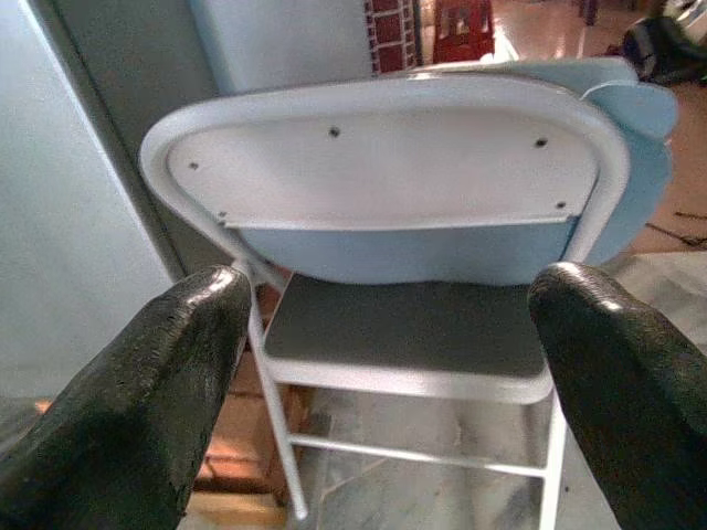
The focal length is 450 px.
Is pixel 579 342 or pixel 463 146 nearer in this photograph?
pixel 579 342

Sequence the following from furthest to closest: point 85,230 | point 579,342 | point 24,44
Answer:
point 85,230 → point 24,44 → point 579,342

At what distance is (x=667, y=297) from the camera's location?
3.333 ft

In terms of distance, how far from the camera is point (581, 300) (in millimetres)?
82

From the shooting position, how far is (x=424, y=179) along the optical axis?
0.365m

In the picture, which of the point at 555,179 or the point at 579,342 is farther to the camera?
the point at 555,179

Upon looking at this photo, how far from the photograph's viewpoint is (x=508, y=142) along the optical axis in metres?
0.318

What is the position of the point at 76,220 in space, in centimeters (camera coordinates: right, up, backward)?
(-37.2, 5.4, -59.1)

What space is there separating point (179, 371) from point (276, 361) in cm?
52.8

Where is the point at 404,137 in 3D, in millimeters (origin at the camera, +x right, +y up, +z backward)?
(38, 90, -324)

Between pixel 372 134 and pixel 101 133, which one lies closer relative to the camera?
pixel 372 134

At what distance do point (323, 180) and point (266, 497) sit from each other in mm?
636

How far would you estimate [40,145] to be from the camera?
52.8 centimetres

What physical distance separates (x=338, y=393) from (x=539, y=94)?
0.810m

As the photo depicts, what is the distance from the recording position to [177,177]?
1.396ft

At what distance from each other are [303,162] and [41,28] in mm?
331

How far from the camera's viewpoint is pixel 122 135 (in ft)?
1.812

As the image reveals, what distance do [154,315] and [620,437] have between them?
0.077 m

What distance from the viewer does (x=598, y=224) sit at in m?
0.394

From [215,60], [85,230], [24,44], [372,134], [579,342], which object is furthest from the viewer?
[215,60]

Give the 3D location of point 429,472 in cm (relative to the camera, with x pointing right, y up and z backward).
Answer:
(14.1, -39.5, -82.0)

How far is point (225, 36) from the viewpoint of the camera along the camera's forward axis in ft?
2.643

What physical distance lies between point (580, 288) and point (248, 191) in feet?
1.236
